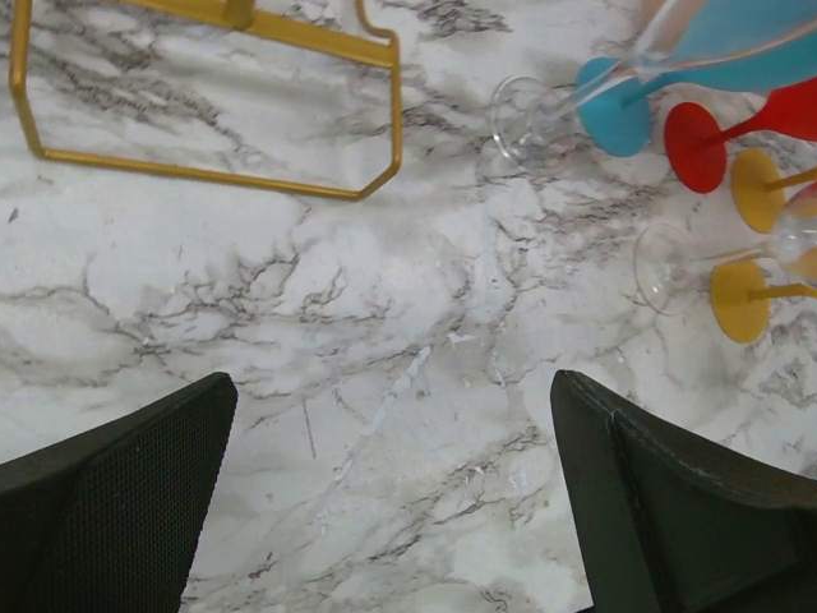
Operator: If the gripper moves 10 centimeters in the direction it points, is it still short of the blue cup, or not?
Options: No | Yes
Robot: Yes
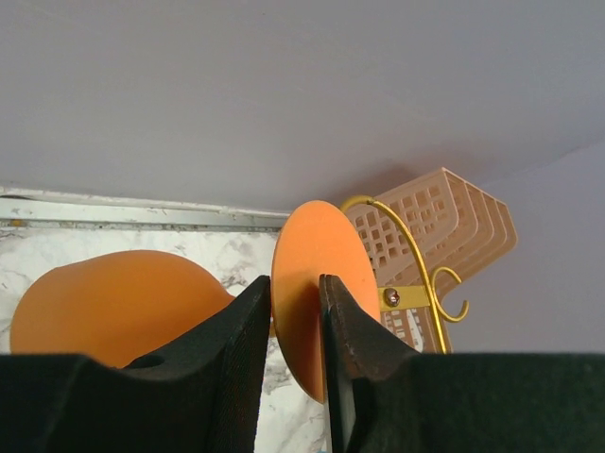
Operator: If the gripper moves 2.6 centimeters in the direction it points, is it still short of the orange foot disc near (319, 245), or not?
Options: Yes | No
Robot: No
